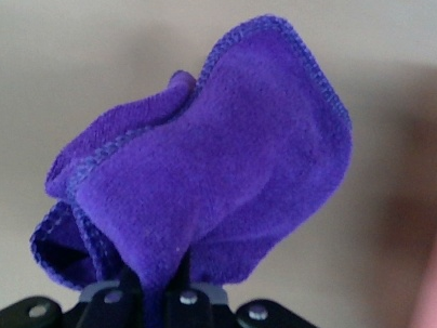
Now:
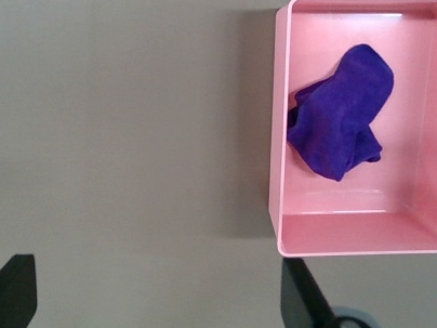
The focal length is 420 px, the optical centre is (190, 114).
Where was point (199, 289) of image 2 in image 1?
out of view
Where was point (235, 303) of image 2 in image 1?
out of view
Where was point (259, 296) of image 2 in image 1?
out of view
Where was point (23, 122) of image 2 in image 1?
out of view
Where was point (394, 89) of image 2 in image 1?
out of view
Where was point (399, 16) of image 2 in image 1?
out of view
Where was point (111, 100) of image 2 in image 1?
hidden
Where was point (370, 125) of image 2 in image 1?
out of view
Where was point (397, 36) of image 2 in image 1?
out of view
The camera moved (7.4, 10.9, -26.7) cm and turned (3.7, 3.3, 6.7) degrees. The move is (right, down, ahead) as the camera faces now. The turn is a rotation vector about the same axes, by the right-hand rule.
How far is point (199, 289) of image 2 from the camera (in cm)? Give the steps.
In image 1: out of view, so can't triangulate
Estimated depth ≈ 65.1 cm
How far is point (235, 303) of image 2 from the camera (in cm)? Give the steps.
In image 1: out of view, so can't triangulate
Estimated depth ≈ 65.8 cm
